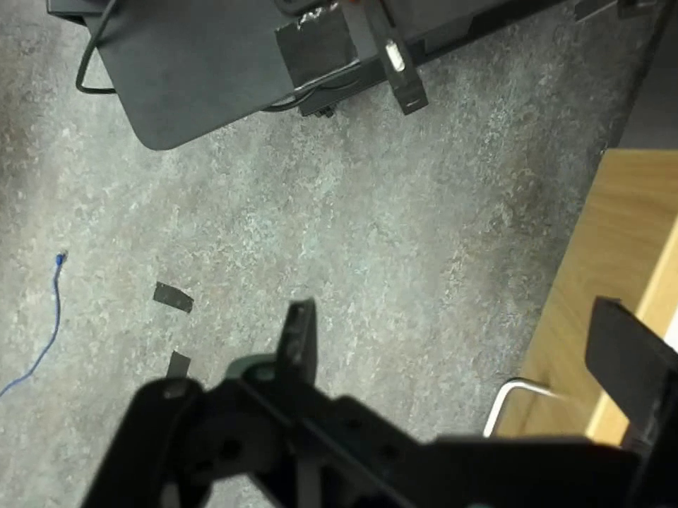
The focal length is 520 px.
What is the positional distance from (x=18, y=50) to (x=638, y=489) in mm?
1464

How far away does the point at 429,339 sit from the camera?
115.6cm

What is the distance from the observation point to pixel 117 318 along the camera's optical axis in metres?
1.301

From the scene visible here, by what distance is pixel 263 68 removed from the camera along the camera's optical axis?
37.0 cm

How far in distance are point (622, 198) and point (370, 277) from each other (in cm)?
83.5

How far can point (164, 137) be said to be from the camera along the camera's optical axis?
0.396 m

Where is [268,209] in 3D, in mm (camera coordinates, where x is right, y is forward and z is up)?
(-158, 1172, 101)

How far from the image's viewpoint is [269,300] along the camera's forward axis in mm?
1212

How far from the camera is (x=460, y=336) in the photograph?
3.745 ft

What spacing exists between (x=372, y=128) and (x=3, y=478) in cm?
140.3

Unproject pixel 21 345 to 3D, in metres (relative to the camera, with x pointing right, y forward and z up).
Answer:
(-0.826, 1.371, -0.238)

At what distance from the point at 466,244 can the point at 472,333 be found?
0.199 metres

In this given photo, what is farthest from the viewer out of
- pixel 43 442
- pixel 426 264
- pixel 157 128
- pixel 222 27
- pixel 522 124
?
pixel 43 442

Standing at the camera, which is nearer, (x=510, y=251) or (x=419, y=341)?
(x=510, y=251)

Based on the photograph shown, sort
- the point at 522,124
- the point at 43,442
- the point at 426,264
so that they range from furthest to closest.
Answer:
the point at 43,442 → the point at 426,264 → the point at 522,124

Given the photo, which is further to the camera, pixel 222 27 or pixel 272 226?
pixel 272 226

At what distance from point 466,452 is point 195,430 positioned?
5.3 cm

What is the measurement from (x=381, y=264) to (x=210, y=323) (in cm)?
43.9

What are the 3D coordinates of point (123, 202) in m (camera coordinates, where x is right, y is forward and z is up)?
(-0.508, 1.236, 0.123)

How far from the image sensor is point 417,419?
1195mm

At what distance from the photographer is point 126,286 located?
1.278 m

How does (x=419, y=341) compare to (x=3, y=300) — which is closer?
(x=419, y=341)

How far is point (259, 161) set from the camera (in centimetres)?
115.6
